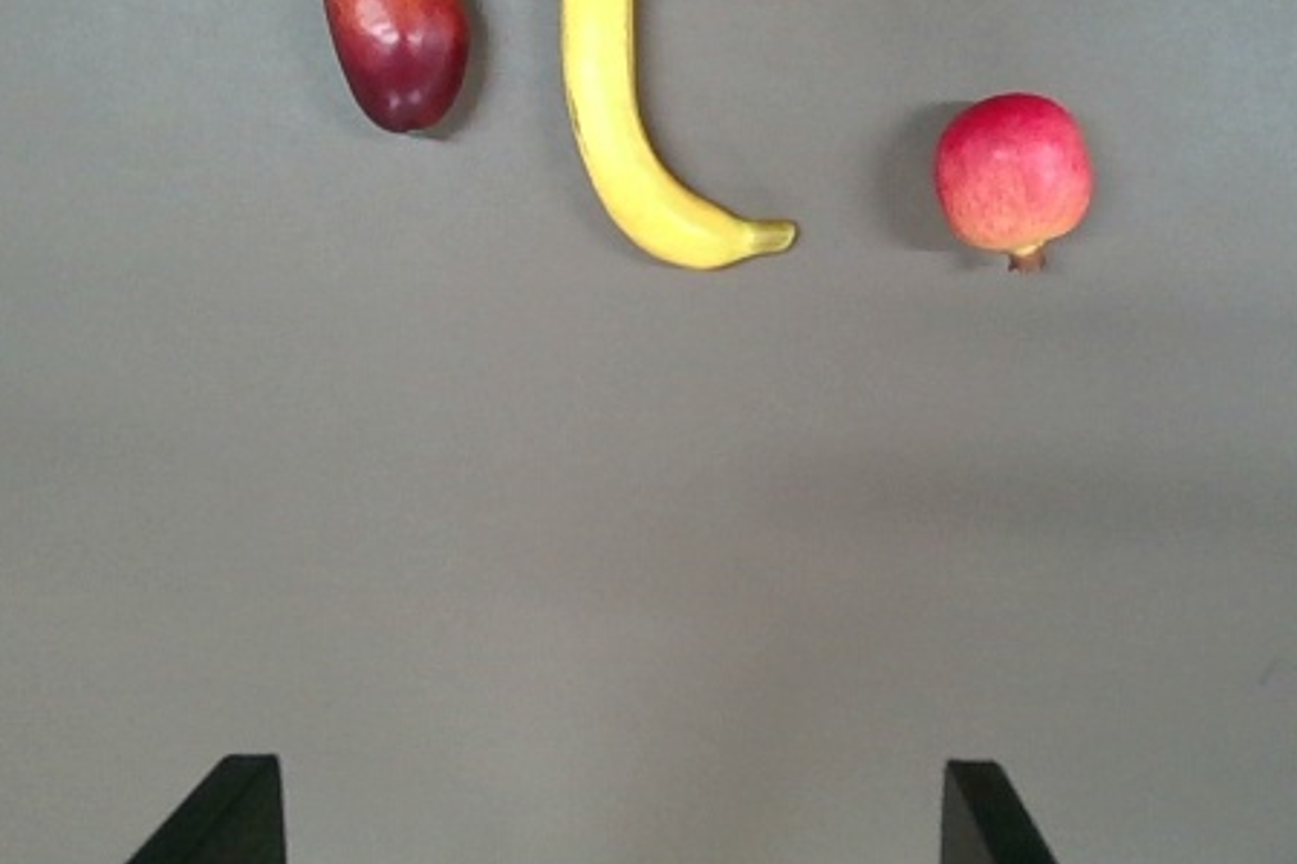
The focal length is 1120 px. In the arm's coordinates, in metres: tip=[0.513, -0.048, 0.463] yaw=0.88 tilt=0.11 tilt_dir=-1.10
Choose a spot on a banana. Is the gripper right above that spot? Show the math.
Banana: pixel (668, 223)
Where the gripper would land: (701, 349)
Gap right in the image ≈ -0.014 m
Gap up in the image ≈ 0.072 m
Image right, in the arm's axes = (cos(yaw), sin(yaw)) = (cos(0.88), sin(0.88)) = (0.637, 0.771)
Image up, in the arm's axes = (-sin(yaw), cos(yaw)) = (-0.771, 0.637)
Move = gap right × image right + gap up × image up = -0.014 × (0.637, 0.771) + 0.072 × (-0.771, 0.637) = (-0.064, 0.035) m
Target = tip + move = (0.513, -0.048) + (-0.064, 0.035) = (0.449, -0.013) m
Length of the move = √((-0.064)² + 0.035²) = 0.073 m
Lined up (within 0.02 m)? 0.073 ≥ 0.02, so no
